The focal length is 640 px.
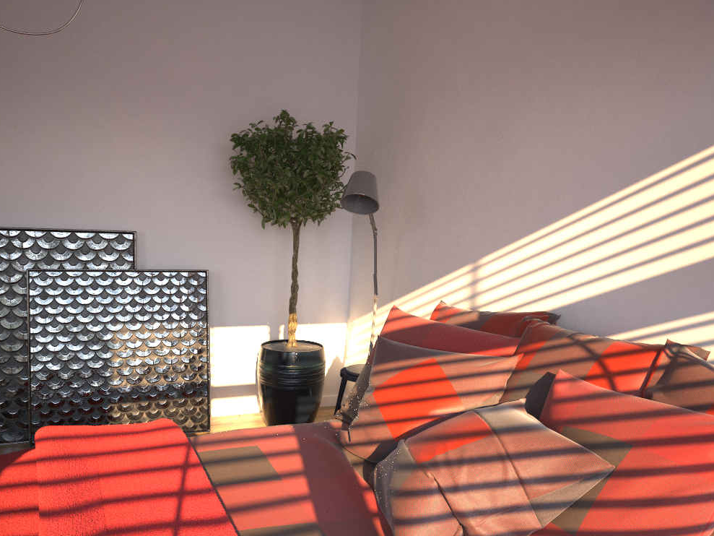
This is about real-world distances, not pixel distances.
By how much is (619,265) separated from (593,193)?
0.32 m

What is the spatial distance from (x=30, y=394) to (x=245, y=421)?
4.32 feet

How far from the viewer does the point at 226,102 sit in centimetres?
417

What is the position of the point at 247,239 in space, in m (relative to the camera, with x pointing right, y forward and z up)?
(-0.73, 4.30, 0.19)

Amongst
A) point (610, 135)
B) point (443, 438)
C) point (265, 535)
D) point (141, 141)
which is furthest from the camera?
point (141, 141)

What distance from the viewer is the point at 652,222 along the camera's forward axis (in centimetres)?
234

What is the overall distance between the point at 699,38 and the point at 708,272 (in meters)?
0.78

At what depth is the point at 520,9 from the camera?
119 inches

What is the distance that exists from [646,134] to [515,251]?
0.82 metres

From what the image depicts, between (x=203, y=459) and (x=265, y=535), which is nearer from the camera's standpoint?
(x=265, y=535)

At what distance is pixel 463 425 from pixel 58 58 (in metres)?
3.22

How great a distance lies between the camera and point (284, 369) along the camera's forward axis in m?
3.91

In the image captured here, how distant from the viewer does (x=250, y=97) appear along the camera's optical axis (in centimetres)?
423

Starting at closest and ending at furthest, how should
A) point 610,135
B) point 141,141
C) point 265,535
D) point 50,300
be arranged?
point 265,535 < point 610,135 < point 50,300 < point 141,141

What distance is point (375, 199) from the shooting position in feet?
10.1

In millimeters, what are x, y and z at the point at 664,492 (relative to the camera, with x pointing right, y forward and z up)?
(728, 1494, -531)

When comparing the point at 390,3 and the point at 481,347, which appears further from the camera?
the point at 390,3

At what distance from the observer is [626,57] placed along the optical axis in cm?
246

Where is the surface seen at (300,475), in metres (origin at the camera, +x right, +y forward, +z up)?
(-0.18, 2.07, -0.68)

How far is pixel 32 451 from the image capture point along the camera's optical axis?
222 cm

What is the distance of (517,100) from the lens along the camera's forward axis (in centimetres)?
301

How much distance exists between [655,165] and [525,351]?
82 cm

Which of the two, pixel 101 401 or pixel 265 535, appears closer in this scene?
pixel 265 535
